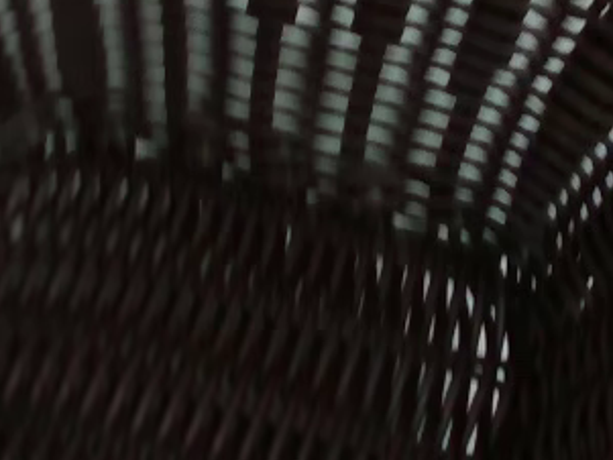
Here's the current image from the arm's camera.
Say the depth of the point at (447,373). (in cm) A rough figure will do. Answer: 31 centimetres from the camera.
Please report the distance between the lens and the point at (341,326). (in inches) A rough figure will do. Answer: Maybe 12 inches.
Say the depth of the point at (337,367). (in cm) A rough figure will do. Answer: Approximately 31 centimetres.
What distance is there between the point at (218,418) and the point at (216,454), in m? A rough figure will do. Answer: Just about 0.01 metres.
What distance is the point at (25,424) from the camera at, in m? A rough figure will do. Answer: The point at (25,424) sits about 0.28 metres away.
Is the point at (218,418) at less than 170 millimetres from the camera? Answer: No.
